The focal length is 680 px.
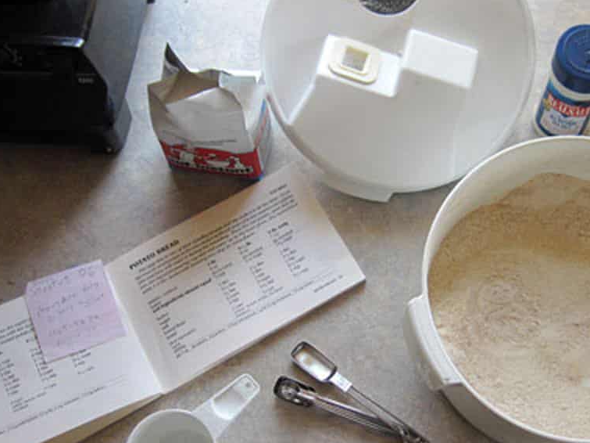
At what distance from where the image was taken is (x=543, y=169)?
794 mm

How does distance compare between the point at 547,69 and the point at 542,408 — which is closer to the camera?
the point at 542,408

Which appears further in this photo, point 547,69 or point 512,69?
point 547,69

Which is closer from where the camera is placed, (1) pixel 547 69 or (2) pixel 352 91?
(2) pixel 352 91

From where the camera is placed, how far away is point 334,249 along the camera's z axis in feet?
2.82

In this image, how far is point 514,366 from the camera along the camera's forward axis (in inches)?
29.1

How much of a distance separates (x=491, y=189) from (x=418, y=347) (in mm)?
236

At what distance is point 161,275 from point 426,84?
40 centimetres

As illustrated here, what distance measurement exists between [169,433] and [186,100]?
14.3 inches

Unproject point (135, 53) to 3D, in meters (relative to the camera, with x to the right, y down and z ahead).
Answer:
(-0.21, -0.22, 0.94)

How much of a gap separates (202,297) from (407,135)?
0.32m

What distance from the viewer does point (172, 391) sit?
2.63ft

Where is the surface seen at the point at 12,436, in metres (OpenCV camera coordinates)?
(-0.32, 0.24, 0.79)

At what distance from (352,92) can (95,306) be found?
15.9 inches

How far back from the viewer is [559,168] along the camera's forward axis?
2.60ft

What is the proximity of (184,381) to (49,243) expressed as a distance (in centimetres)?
26

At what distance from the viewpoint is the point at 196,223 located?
0.89 m

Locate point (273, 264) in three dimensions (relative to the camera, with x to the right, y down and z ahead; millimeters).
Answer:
(-26, 54, 856)

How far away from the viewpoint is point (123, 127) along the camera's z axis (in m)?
0.93

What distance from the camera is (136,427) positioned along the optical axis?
0.72 meters

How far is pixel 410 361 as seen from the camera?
2.62 feet
